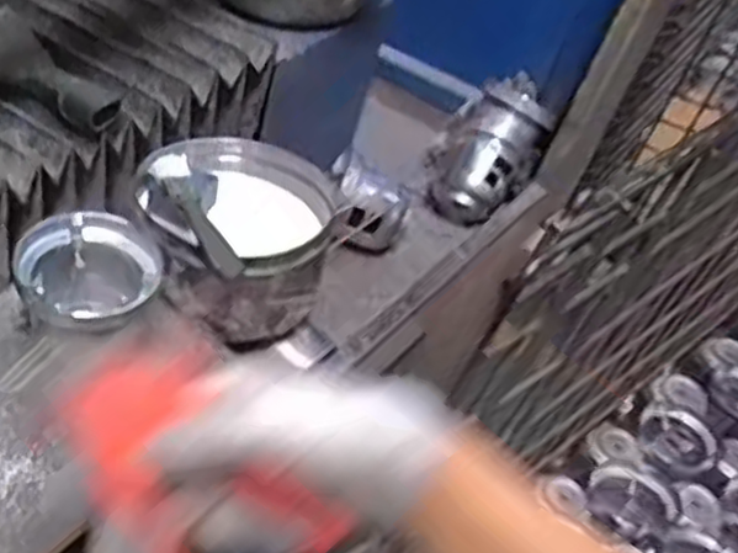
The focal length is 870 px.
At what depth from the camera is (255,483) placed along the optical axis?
0.343 m

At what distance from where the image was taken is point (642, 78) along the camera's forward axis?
153.3cm

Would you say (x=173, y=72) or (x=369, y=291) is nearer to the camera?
(x=173, y=72)

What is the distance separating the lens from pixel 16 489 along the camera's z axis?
0.479 m

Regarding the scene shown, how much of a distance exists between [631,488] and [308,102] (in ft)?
1.741

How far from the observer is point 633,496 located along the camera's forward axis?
39.46 inches

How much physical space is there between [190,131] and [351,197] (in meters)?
0.189

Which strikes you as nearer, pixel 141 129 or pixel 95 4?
pixel 141 129

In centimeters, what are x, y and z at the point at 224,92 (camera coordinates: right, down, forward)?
(-11.9, -14.7, 71.4)

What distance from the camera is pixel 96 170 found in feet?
2.048

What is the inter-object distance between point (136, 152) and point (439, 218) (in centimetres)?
38.4

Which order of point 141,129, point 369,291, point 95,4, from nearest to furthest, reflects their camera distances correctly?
point 141,129 → point 95,4 → point 369,291

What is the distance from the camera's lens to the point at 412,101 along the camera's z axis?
106.3 centimetres

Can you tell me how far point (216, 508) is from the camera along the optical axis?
0.347 meters

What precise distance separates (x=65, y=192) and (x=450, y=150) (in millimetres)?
447

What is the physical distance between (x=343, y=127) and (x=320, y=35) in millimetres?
146

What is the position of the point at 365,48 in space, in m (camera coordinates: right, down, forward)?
(-0.013, -0.227, 0.940)

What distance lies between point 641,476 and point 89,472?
0.810 metres

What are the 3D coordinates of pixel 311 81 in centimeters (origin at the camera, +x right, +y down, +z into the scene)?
(-6.4, -19.0, 90.1)

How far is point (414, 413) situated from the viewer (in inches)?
14.40

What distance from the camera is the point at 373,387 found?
14.42 inches

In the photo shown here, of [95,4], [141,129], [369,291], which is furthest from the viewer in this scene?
[369,291]
